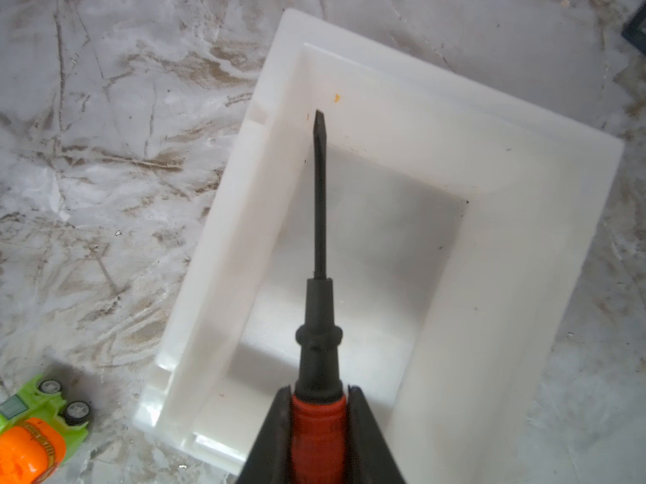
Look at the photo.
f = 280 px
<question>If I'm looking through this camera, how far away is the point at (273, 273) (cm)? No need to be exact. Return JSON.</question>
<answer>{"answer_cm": 17}</answer>
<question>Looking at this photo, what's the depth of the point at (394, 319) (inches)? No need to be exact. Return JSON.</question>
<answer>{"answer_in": 7}</answer>
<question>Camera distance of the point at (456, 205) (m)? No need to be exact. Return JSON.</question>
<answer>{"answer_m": 0.17}</answer>
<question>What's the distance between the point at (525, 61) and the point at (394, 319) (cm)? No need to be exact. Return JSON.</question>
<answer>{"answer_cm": 17}</answer>
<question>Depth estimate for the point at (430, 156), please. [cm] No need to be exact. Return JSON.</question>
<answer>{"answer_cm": 14}</answer>
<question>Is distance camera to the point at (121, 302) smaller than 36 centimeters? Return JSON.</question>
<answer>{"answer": true}</answer>
